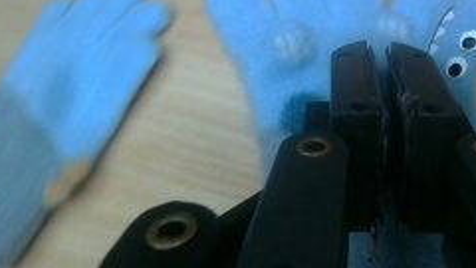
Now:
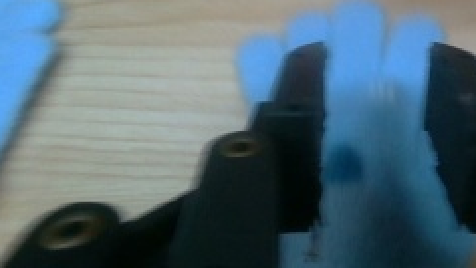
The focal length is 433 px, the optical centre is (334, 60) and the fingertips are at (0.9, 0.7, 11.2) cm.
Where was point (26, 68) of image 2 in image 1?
[133, 68]
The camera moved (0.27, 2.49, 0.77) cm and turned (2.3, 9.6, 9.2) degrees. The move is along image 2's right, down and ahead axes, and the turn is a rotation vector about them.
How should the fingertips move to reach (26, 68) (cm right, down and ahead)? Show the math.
Match in image 1: (133, 68)
Lens distortion: small
Without the rotation = (133, 68) rotated by (-2.3, -9.6, -9.2) degrees = (42, 129)
Shift in y = 129 - 68 = 61 px
Pixels from centre = 129 - 60 = 69 px
Depth = (focal length * move down - pixels from centre * move ahead) / shift = (433 * 2.49 - 69 * 0.77) / 61 = (1078.17 - 53.13) / 61 = 1025.04 / 61 = 16.8 cm
Right of the camera = (x - centre x) * depth / focal length = (26 - 334) * 16.8 / 433 = -12.0 cm
Down from the camera = (y - centre y) * depth / focal length = (68 - 60) * 16.8 / 433 = 0.3 cm
Offset = (right, down, depth) - fingertips = (-12.0, 0.3, 16.8) - (0.9, 0.7, 11.2) = (-12.9, -0.4, 5.6) cm
Between the fingers? no
